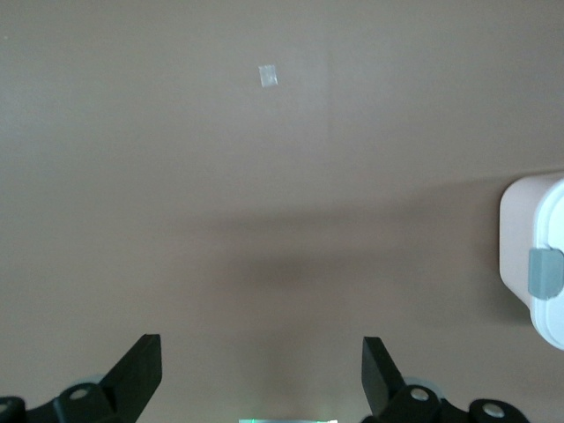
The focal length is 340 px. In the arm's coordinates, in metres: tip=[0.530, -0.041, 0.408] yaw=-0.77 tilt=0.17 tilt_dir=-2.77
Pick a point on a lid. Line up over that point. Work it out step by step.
Lid: pixel (547, 256)
Going straight down, the gripper lands at: (296, 191)
Offset right in the picture ≈ 0.311 m
Offset up in the picture ≈ -0.052 m
Picture right, in the arm's axes = (cos(yaw), sin(yaw)) = (cos(-0.77), sin(-0.77)) = (0.718, -0.696)
Picture up, in the arm's axes = (-sin(yaw), cos(yaw)) = (0.696, 0.718)
Move = offset right * picture right + offset up * picture up = 0.311 * (0.718, -0.696) + (-0.052) * (0.696, 0.718) = (0.187, -0.254) m
Target = tip + move = (0.530, -0.041) + (0.187, -0.254) = (0.717, -0.295) m
Length of the move = sqrt(0.187^2 + (-0.254)^2) = 0.315 m
Lined up to begin with (within 0.02 m)? 0.315 >= 0.02, so no
